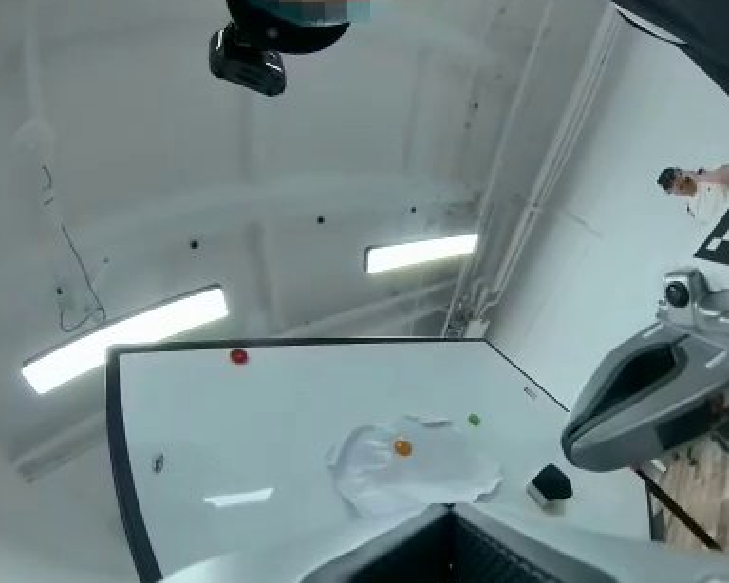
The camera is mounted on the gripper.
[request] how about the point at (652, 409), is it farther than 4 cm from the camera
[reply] yes
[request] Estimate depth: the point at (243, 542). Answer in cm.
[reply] Somewhere near 22.2 cm.
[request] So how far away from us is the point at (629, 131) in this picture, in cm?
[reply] The camera is 205.4 cm from the point at (629, 131).
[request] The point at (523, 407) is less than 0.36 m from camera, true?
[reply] no
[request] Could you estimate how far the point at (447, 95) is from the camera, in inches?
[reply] The camera is 102.7 in from the point at (447, 95).
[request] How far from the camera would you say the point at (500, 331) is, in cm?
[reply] 374.7 cm from the camera.
